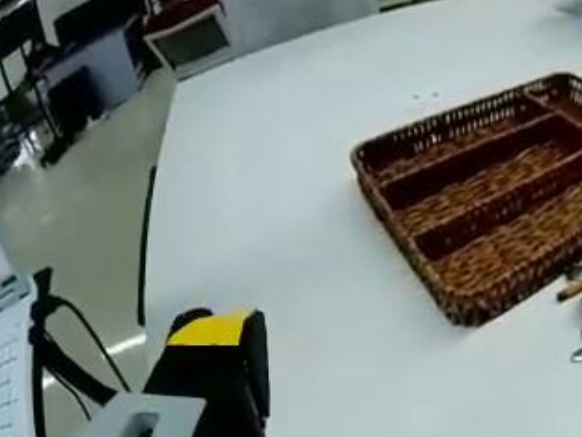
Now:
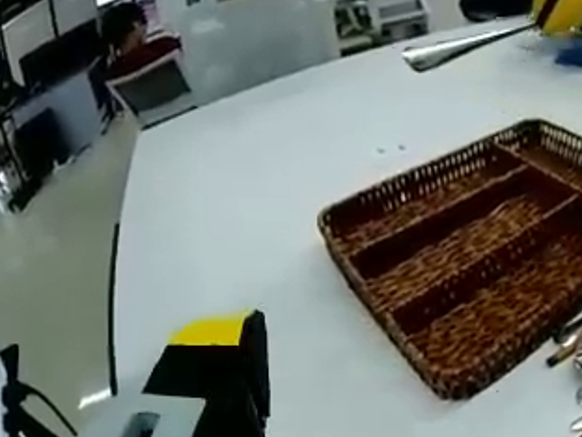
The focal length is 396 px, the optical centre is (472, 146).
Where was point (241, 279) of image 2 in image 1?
[274, 214]
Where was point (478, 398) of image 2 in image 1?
[489, 325]
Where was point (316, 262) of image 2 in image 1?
[347, 194]
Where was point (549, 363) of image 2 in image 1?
[559, 298]
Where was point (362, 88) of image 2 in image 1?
[400, 41]
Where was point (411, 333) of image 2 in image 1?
[431, 259]
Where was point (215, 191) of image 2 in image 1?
[253, 133]
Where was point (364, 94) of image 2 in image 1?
[401, 46]
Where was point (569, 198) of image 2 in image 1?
out of view
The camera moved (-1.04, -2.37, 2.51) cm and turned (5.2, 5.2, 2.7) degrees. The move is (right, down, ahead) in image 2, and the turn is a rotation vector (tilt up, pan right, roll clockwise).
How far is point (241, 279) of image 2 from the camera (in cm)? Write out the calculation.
Same point in image 1: (274, 214)
Lens distortion: too large to triangulate
Estimated depth ~ 38.3 cm
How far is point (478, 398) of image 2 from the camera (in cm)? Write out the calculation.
Same point in image 1: (489, 325)
Lens distortion: too large to triangulate
Estimated depth ~ 27.4 cm
